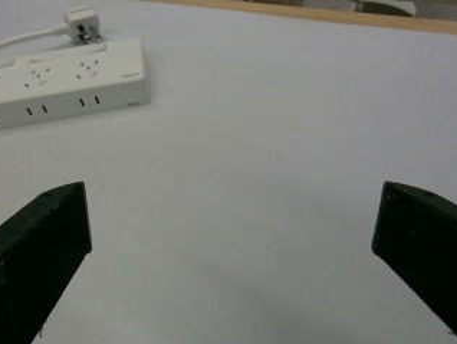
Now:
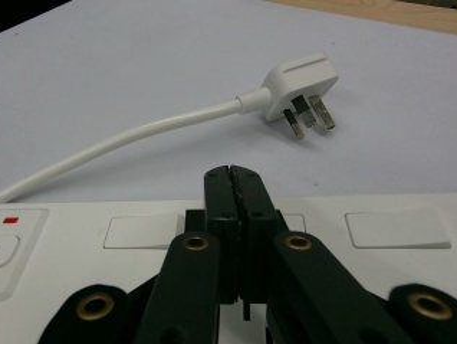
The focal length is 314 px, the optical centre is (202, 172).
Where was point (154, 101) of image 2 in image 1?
[19, 43]
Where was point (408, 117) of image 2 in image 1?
[138, 34]
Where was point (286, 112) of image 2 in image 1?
[80, 35]
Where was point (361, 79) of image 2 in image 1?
[126, 24]
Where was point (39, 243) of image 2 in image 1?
out of view
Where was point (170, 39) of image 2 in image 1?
[33, 18]
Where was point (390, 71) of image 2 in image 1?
[141, 20]
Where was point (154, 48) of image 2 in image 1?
[22, 22]
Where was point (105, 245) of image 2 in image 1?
out of view
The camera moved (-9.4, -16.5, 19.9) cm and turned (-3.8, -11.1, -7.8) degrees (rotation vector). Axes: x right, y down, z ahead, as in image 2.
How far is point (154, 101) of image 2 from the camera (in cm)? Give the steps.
Match in image 1: (19, 43)
Lens distortion: small
With the camera's turn undone = (19, 43) rotated by (3.8, 11.1, 7.8) degrees = (108, 11)
Shift in y = 11 − 101 = -90 px
Pixels from centre = 11 − 172 = -161 px
Depth = (focal length × move down − pixels from centre × move ahead) / shift = (314 × (-16.5) − (-161) × 19.9) / (-90) = (-5181 − (-3203.9)) / (-90) = -1977.1 / (-90) = 22.0 cm
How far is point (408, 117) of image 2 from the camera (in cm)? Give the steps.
Match in image 1: (138, 34)
Lens distortion: small
With the camera's turn undone = (138, 34) rotated by (3.8, 11.1, 7.8) degrees = (219, 7)
Shift in x = 219 − 408 = -189 px
Pixels from centre = 219 − 202 = 17 px
Depth = (focal length × move right − pixels from centre × move ahead) / shift = (314 × (-9.4) − 17 × 19.9) / (-189) = (-2951.6 − 338.3) / (-189) = -3289.9 / (-189) = 17.4 cm
